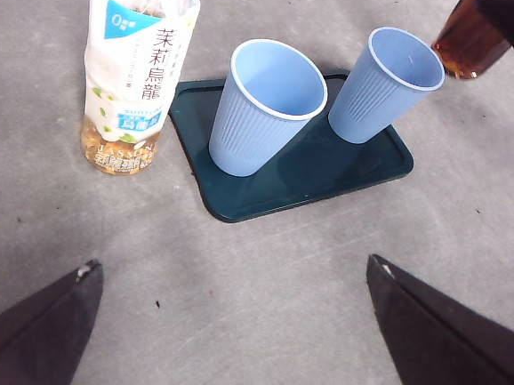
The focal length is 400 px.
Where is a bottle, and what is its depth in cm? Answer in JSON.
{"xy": [136, 66], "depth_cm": 24.6}
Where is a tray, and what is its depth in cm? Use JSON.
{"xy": [318, 172], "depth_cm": 42.2}
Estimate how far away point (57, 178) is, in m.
0.335
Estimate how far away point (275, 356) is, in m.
0.316
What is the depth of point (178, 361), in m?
0.293
